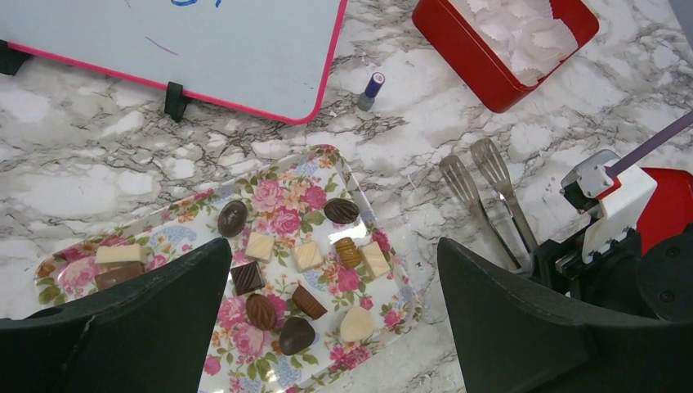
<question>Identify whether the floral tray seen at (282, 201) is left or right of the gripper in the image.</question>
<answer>left</answer>
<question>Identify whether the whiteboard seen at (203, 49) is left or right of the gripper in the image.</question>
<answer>left</answer>
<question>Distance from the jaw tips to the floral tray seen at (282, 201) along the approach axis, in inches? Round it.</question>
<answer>6</answer>
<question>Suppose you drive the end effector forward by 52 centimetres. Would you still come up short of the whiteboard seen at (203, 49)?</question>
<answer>Nope</answer>
